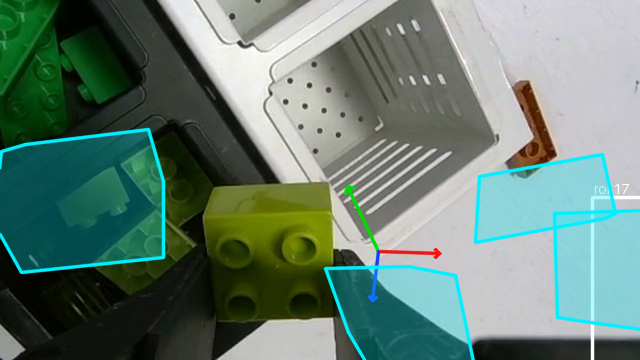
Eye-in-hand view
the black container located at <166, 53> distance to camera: 0.18 m.
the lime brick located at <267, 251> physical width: 0.03 m.
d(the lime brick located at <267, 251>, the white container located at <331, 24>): 0.10 m.
